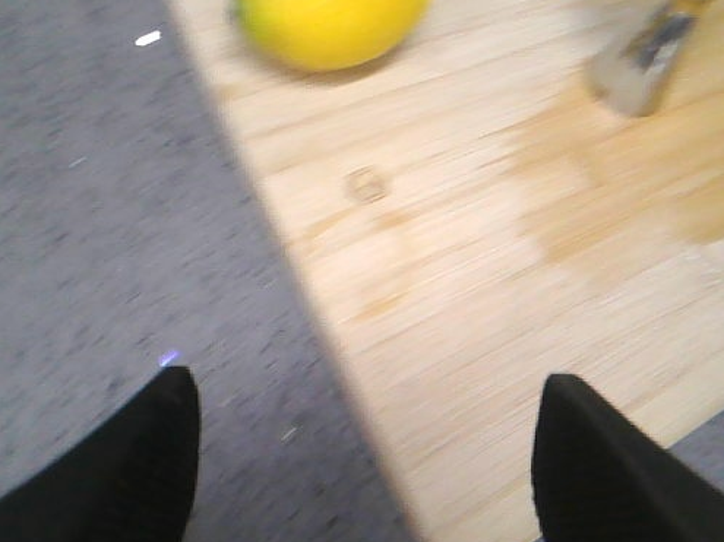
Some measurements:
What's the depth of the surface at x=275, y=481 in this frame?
roughly 24.9 cm

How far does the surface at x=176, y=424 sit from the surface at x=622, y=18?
roughly 34.5 cm

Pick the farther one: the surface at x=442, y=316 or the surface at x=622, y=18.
the surface at x=622, y=18

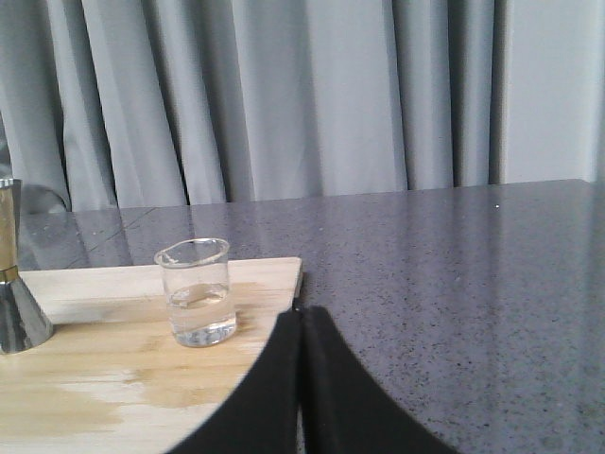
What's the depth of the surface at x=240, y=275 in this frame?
roughly 42.0 cm

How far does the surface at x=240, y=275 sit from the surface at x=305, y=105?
roughly 39.5 cm

